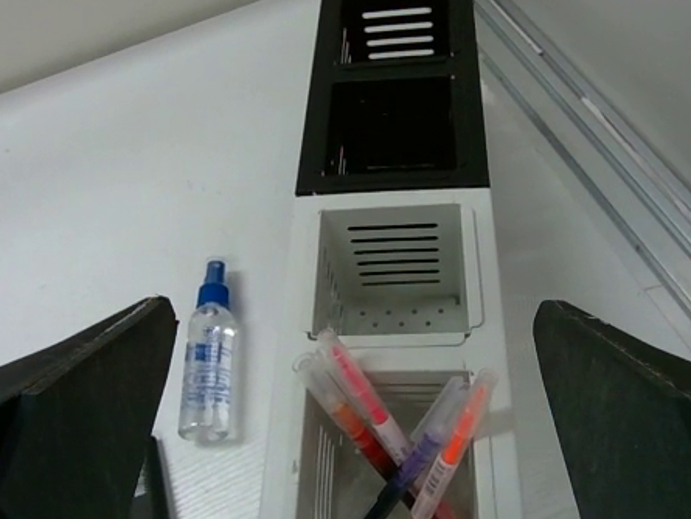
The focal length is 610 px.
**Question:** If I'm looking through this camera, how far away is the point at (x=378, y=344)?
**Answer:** 28.2 centimetres

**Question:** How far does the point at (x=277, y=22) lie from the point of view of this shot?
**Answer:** 62.7 centimetres

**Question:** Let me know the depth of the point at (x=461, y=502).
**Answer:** 34.2 centimetres

